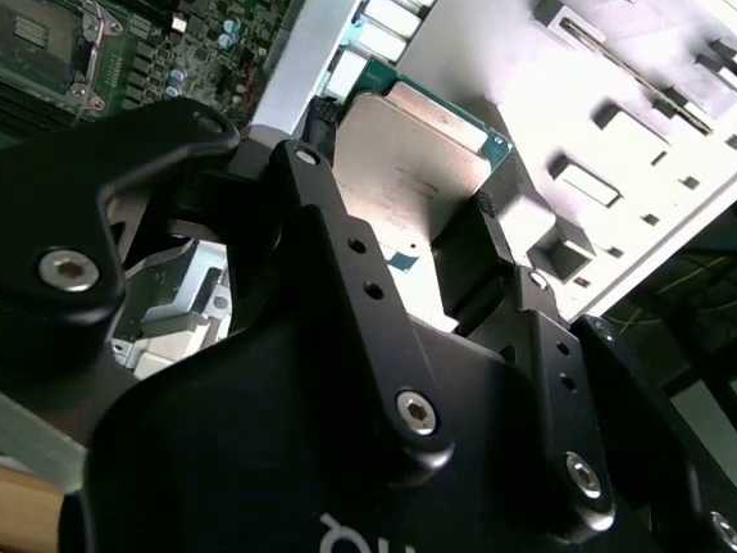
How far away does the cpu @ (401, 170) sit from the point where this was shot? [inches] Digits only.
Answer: 5.6
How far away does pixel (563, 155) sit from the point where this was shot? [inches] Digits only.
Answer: 14.9
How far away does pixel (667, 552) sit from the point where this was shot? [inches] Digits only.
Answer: 3.5
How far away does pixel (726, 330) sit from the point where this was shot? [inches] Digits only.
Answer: 64.5
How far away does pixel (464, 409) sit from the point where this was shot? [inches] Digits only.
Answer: 3.3
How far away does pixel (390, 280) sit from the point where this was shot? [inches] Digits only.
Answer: 3.5
